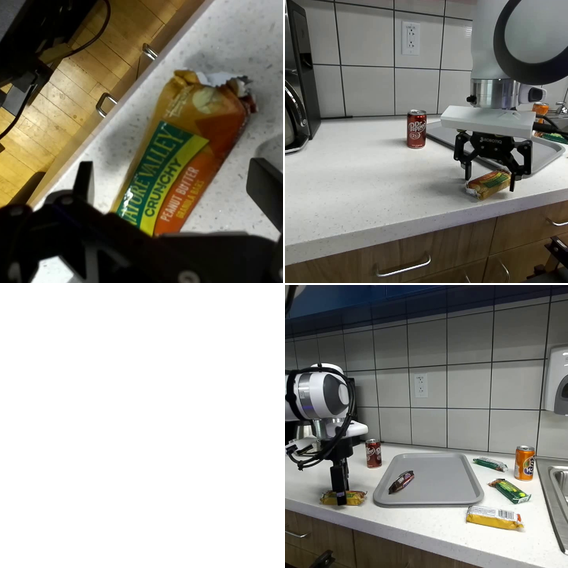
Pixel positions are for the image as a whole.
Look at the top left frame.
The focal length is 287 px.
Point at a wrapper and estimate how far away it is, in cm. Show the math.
Pixel: (200, 118)
Endpoints: (148, 125), (219, 168)
Size in the image = √((219 − 148)² + (168 − 125)²) = 83 px
True size ≈ 4.0 cm
Depth = focal length × true size ÷ size in the image = 287 × 4.0 ÷ 83 = 13.8 cm
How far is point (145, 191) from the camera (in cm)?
14.8
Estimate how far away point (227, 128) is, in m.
0.132
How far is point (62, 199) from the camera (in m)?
0.110
